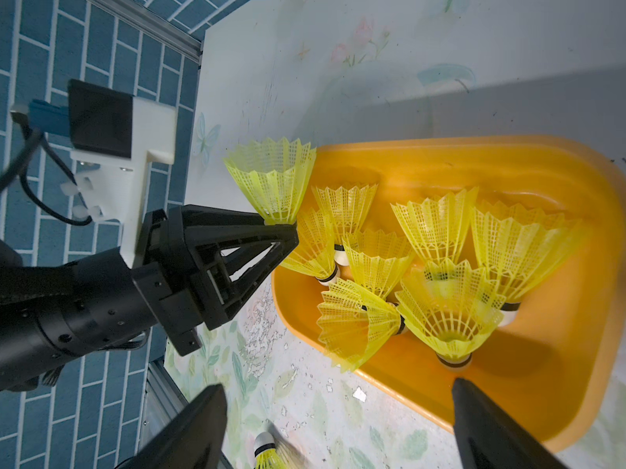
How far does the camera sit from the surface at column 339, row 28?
Somewhere near 334 millimeters.
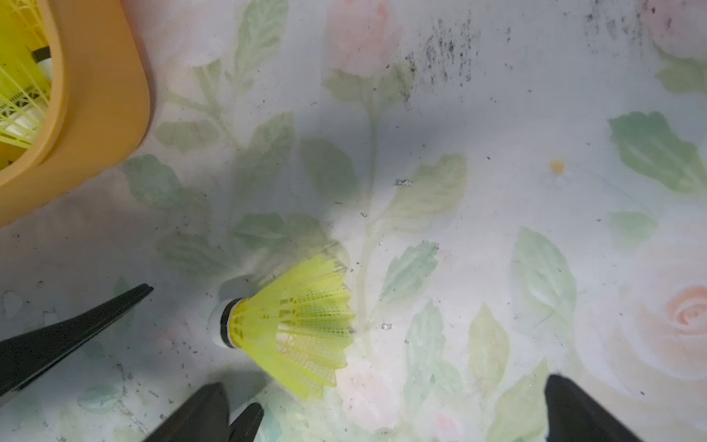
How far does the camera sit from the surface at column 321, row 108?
Somewhere near 204 millimeters.
